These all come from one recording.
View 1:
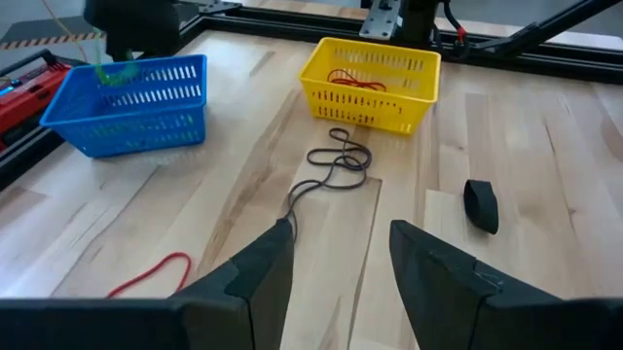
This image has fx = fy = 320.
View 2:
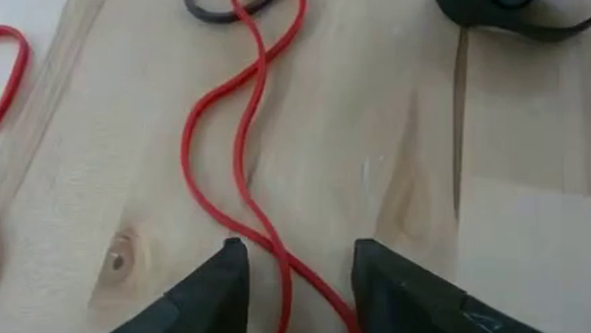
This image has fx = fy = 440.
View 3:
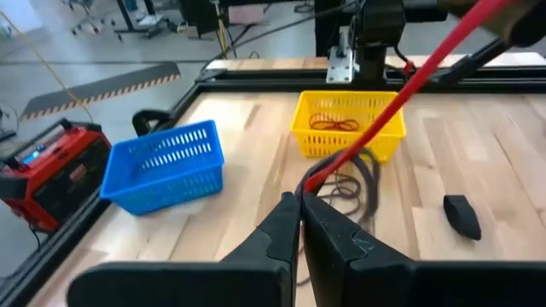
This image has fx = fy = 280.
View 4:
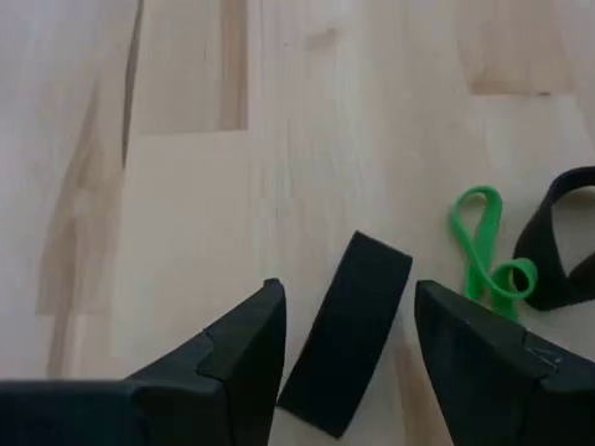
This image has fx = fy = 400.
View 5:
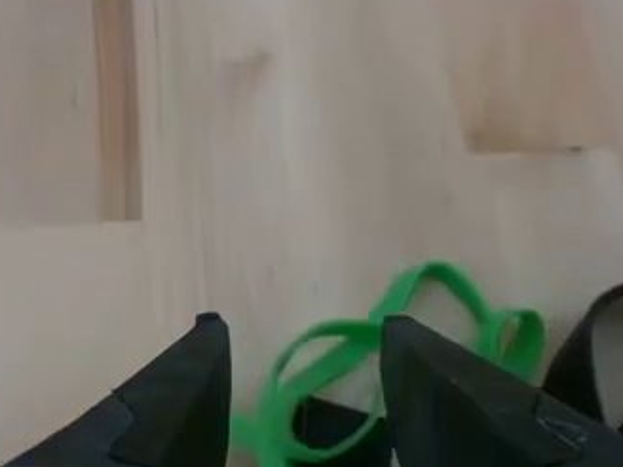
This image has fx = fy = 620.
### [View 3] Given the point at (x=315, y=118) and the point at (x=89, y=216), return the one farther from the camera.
The farther one is the point at (x=315, y=118).

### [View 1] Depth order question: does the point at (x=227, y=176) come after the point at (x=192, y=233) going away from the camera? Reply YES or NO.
YES.

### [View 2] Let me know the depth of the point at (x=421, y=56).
Depth: 137 mm.

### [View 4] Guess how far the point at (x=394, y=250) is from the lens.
It's about 116 mm away.

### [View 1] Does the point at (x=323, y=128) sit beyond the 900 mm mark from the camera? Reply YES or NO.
NO.

